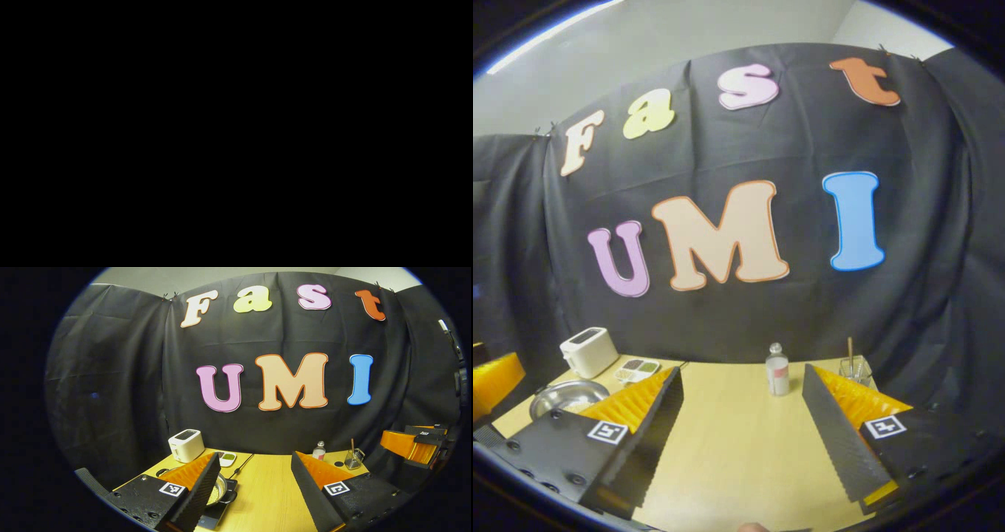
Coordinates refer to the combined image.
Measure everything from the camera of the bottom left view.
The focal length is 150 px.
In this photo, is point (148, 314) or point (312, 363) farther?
point (148, 314)

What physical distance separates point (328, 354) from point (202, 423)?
30.30 inches

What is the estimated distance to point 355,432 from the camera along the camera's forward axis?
51.0 cm

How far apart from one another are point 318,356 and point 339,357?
0.363ft

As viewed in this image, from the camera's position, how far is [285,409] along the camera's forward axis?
0.629m

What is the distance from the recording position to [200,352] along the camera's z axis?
74.0cm

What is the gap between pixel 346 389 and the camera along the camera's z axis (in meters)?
0.510

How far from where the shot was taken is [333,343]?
49.3 cm

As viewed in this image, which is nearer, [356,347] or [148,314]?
[356,347]

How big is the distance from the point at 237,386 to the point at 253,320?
1.253 ft

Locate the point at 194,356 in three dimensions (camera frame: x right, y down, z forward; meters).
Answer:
(-0.243, -0.267, 0.760)

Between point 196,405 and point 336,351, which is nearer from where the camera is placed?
point 336,351

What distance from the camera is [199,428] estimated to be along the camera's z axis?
2.660ft

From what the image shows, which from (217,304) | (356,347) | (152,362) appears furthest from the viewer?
(152,362)

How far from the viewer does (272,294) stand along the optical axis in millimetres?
533

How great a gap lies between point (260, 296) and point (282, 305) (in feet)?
0.452

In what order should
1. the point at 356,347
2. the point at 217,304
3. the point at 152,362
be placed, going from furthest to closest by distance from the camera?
the point at 152,362
the point at 217,304
the point at 356,347

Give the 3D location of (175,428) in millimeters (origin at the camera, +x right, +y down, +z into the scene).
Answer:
(-401, 216, 884)

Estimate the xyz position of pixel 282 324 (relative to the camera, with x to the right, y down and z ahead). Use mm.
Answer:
(210, -396, 559)

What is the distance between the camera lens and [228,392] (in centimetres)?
70.7

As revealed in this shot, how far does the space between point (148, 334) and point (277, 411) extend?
1024 mm

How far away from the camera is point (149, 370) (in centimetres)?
87.0

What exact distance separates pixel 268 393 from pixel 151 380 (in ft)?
2.658
